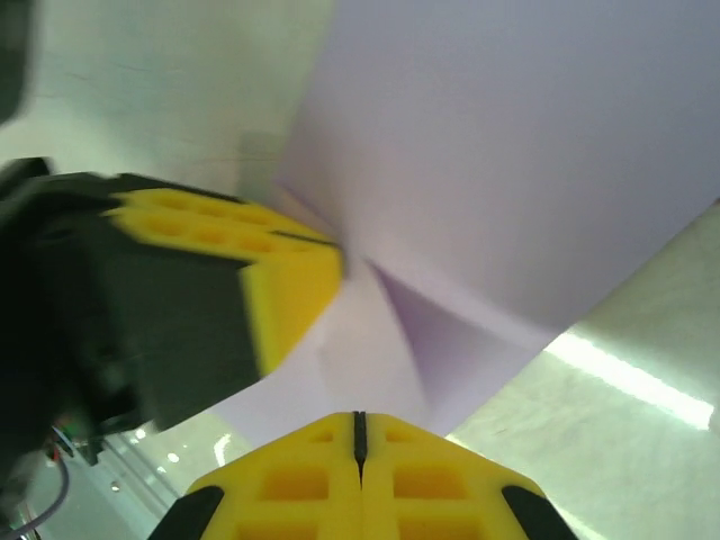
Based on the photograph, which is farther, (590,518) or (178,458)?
(178,458)

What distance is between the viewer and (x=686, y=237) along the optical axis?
86 millimetres

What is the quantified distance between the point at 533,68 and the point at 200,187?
127 millimetres

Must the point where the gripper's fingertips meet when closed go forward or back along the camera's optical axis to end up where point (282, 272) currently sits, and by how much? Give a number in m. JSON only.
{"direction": "forward", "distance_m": 0.024}

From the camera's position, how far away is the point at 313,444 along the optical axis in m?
0.08

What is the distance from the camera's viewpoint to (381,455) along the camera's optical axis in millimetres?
72

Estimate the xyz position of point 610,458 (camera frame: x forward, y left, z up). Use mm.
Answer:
(111, -65, -47)

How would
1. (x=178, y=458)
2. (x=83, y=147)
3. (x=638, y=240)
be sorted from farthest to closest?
(x=178, y=458) → (x=83, y=147) → (x=638, y=240)

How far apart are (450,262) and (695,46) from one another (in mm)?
66

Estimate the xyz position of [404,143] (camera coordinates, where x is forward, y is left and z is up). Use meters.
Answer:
(0.115, -0.013, 0.034)

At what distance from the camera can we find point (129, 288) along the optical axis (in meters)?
0.10

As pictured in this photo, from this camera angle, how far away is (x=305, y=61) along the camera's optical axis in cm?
12.5

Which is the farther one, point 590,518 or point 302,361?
point 302,361

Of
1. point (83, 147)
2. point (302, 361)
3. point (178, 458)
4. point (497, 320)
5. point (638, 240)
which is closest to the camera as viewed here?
point (638, 240)

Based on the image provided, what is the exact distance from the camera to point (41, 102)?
0.23 meters

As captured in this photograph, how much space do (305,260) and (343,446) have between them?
0.06 metres

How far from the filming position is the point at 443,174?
11.2 cm

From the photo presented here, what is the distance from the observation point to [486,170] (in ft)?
0.34

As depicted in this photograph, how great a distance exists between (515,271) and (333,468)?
6.7 centimetres

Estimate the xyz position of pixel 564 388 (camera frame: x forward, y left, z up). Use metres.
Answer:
(0.112, -0.053, -0.030)

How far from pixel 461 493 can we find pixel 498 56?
87 mm

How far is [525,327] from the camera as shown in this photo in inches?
4.43

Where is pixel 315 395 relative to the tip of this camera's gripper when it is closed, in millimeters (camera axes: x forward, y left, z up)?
(81, 17, -14)

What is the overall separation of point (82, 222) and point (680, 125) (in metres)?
0.13

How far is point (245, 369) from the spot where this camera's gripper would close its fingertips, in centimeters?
4.2

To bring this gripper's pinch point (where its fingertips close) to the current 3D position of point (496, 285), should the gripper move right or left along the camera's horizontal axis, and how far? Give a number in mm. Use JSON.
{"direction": "right", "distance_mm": 35}

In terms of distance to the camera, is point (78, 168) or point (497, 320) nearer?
point (497, 320)
